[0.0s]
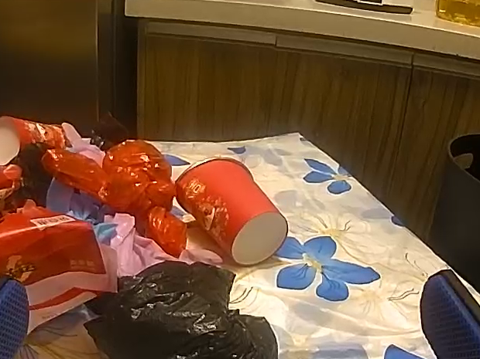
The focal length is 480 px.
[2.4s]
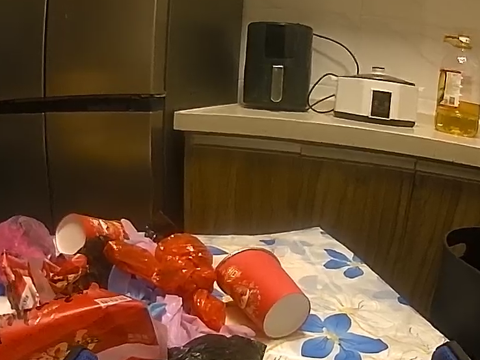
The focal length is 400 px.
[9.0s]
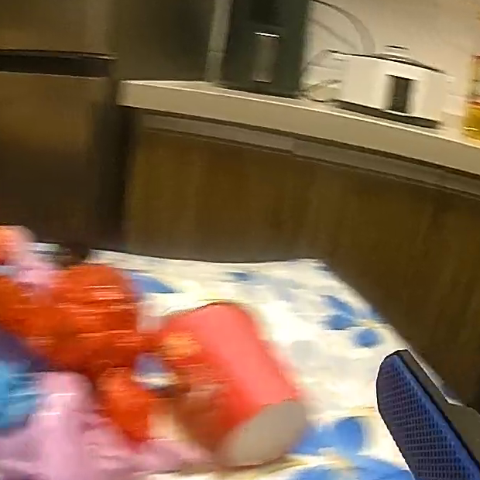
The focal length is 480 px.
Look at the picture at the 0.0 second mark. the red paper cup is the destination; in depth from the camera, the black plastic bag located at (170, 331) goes farther
